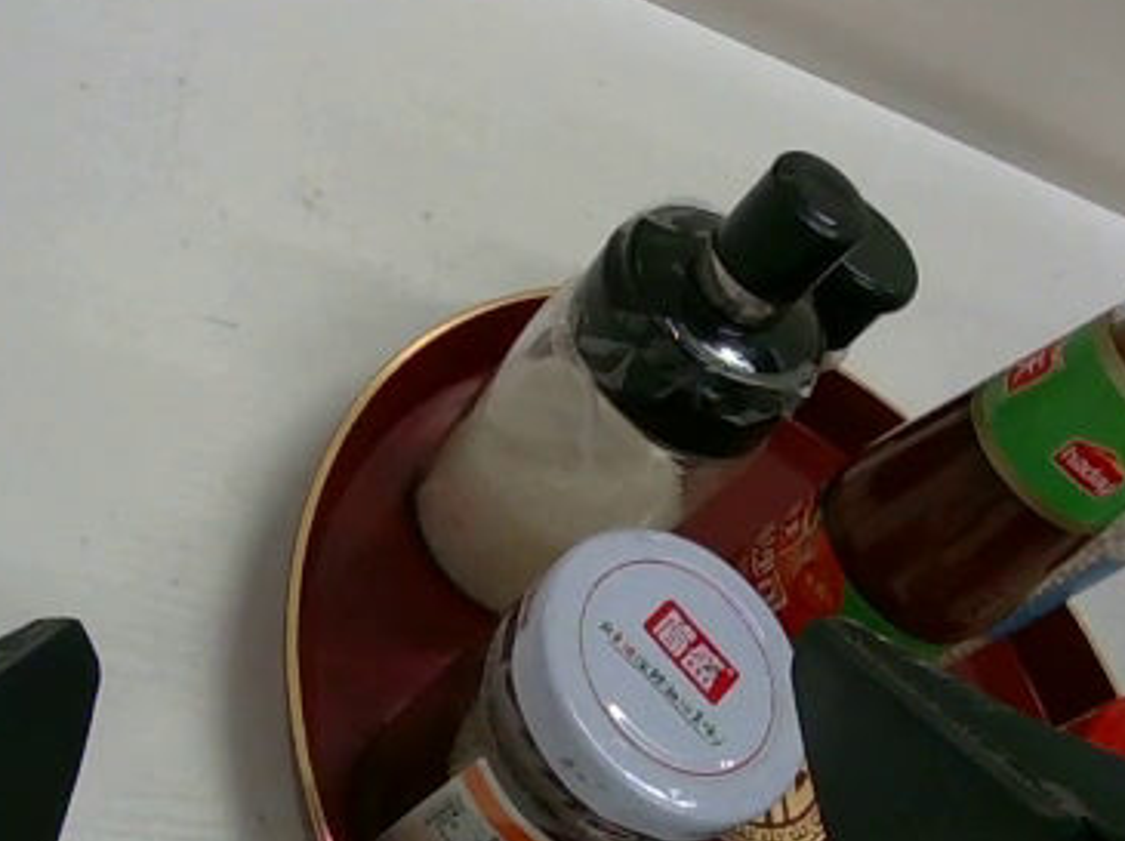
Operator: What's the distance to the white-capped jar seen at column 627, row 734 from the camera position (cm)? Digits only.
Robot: 21.5
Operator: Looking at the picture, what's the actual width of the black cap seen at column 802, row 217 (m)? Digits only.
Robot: 0.031
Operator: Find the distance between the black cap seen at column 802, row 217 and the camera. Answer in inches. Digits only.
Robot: 9.6
